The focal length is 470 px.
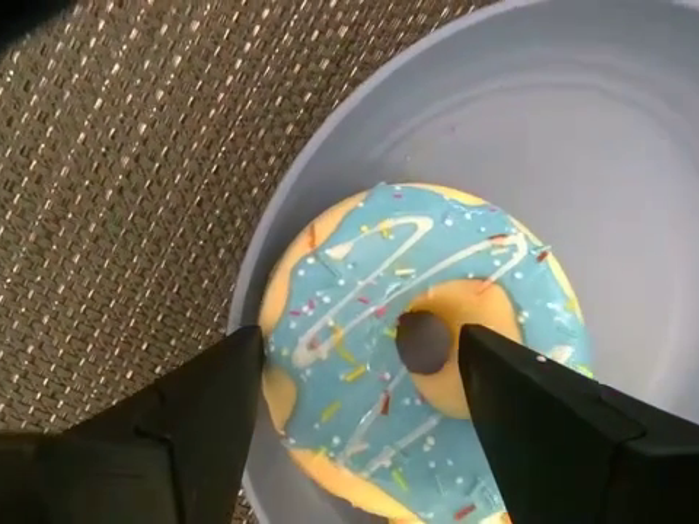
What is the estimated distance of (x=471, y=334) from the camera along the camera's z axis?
0.10 meters

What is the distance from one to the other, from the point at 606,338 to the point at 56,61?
0.19 m

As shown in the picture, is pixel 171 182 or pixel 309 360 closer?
pixel 309 360

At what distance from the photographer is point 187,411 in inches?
2.54

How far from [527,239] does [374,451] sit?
0.06m

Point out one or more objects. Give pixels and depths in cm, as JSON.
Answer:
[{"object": "teal-iced donut", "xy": [420, 342], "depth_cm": 12.1}]

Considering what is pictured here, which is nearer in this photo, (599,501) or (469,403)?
(599,501)

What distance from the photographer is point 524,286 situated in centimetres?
11.4

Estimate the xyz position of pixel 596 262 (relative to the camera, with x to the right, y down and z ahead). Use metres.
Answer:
(0.084, 0.000, 0.165)

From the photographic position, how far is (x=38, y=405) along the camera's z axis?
0.456ft

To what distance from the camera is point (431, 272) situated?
11.1 cm

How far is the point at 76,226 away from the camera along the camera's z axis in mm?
130

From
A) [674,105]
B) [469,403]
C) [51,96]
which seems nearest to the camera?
[469,403]

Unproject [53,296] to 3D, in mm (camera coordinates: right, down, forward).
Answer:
(-87, 10, 133)

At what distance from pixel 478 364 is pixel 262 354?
4.7 cm

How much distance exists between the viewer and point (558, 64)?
13.8 centimetres

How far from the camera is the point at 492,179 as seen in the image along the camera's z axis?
0.478 feet

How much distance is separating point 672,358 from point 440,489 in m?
0.12
